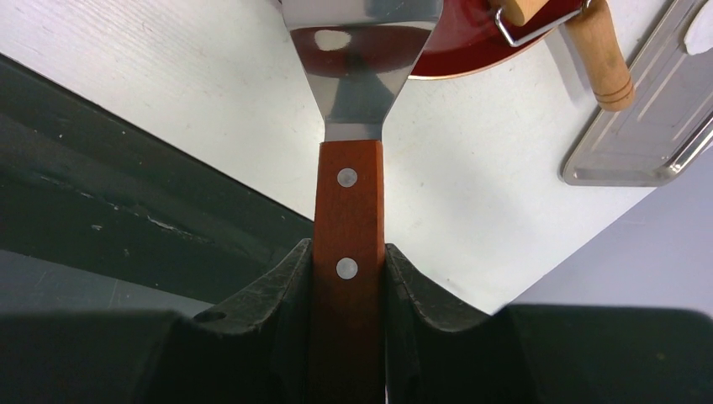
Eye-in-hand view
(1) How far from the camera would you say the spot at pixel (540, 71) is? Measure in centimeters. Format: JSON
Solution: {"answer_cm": 33}
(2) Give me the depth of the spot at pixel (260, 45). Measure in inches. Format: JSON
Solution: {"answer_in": 9}
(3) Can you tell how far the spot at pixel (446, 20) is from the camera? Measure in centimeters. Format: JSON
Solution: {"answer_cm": 26}
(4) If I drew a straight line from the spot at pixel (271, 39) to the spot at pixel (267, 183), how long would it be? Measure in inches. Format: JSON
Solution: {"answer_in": 4}
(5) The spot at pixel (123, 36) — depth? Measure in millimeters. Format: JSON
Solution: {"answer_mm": 208}
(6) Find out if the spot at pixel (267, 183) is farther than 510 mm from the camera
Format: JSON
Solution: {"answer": false}
